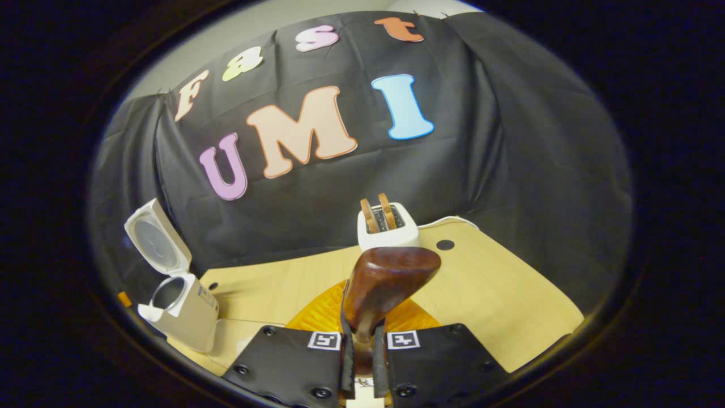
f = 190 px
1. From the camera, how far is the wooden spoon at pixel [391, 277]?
around 6.1 centimeters
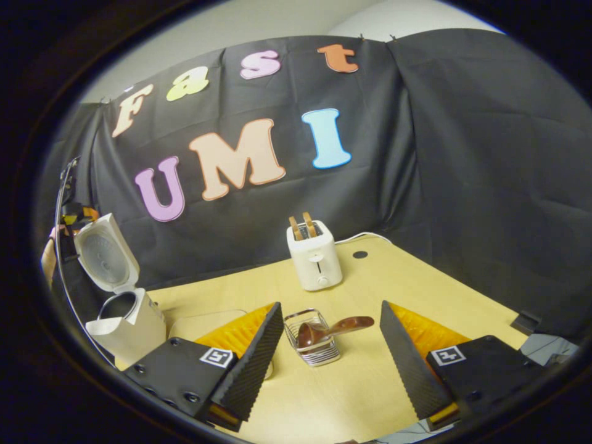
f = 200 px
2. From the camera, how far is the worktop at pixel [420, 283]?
around 40.7 centimeters
